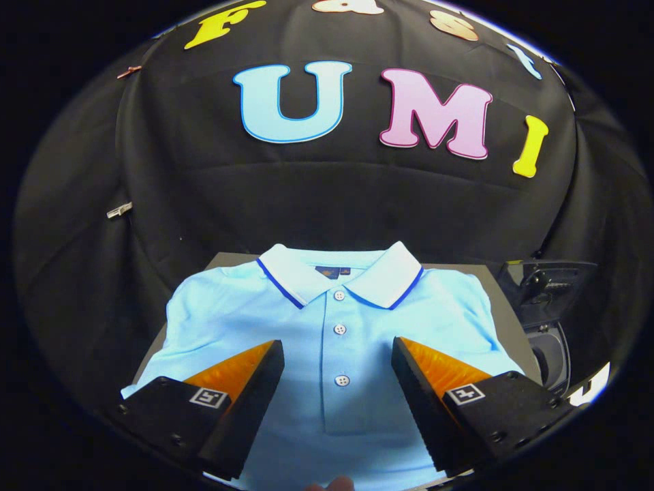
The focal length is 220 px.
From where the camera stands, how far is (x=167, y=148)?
507mm

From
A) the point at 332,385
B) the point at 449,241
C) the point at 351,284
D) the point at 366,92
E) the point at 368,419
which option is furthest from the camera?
the point at 449,241

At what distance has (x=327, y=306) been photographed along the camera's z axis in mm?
177

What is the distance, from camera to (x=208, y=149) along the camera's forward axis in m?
0.542

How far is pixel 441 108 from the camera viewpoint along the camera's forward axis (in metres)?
0.478

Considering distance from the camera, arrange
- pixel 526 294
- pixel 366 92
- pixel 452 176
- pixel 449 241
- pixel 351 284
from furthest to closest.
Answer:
pixel 449 241 > pixel 452 176 > pixel 366 92 > pixel 526 294 > pixel 351 284

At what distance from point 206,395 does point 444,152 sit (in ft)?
2.543

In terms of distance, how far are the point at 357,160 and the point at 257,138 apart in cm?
29.8

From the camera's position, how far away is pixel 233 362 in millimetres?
101

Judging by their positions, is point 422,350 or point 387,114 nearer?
point 422,350

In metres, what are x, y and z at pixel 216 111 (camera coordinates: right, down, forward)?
(-0.317, -0.439, 0.466)

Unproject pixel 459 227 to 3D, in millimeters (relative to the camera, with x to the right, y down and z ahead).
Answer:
(500, -84, 740)

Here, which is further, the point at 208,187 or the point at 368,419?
the point at 208,187

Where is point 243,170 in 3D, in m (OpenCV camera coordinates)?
(-0.252, -0.260, 0.605)

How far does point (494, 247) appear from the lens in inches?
30.67

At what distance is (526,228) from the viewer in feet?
2.293

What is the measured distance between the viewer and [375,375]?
12.2 centimetres

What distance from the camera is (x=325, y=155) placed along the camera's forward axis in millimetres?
600

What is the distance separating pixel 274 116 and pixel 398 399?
681mm

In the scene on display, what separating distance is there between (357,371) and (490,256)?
0.994 metres

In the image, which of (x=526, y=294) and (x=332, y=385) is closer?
(x=332, y=385)

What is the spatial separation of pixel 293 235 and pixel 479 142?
73.8 centimetres

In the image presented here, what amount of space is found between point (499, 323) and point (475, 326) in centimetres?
5.9
